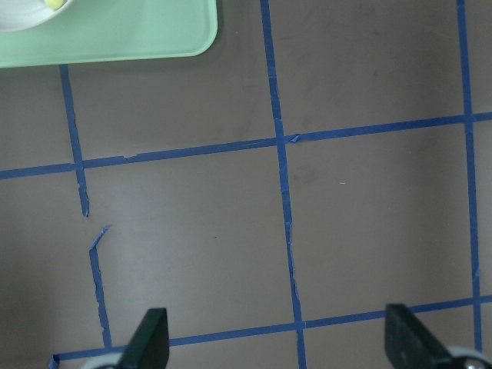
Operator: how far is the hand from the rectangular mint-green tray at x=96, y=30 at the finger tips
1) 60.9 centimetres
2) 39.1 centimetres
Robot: 2
